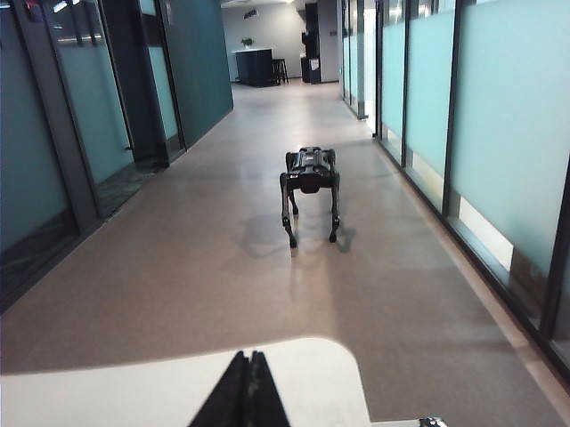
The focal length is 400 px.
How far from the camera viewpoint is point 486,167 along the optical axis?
159.3cm

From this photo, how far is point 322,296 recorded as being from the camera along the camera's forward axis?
158.5 centimetres

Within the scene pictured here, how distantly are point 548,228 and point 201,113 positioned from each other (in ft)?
11.805

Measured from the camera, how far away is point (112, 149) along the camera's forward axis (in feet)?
9.517

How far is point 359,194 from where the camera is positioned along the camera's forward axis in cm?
252.6

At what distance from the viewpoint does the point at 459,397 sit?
1.141 metres

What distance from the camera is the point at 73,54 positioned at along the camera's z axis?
8.330ft

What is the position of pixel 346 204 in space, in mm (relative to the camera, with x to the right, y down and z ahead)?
(331, -47, 2395)

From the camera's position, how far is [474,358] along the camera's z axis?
49.76 inches

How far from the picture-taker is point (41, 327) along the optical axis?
1.564 meters

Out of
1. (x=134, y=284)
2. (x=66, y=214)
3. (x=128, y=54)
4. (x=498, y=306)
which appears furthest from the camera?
(x=128, y=54)

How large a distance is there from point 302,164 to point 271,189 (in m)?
0.678

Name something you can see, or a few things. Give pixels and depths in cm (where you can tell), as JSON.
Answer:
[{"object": "robot dog", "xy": [311, 182], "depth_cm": 197.1}, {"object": "frosted glass wall", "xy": [512, 116]}, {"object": "tan corridor floor", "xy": [179, 258], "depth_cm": 195.9}]

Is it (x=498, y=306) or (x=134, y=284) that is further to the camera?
(x=134, y=284)

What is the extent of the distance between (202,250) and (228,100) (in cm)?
343.4

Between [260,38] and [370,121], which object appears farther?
[260,38]

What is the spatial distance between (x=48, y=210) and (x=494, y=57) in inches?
86.51

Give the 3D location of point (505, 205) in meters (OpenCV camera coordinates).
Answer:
(0.779, -0.023, 1.473)
